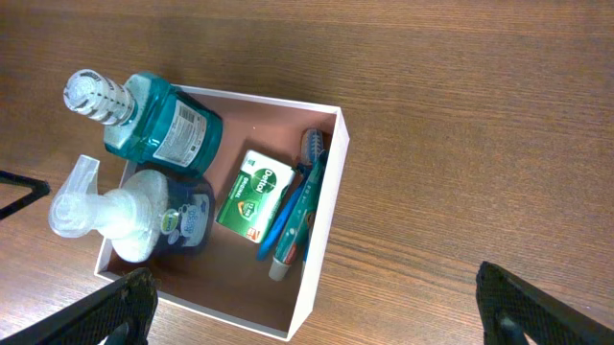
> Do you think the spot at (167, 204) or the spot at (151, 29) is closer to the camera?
spot at (167, 204)
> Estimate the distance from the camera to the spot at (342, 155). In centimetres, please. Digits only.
32.4
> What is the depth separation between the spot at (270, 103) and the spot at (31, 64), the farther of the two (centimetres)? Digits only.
19.1
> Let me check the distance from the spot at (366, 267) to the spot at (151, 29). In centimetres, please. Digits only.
42.8
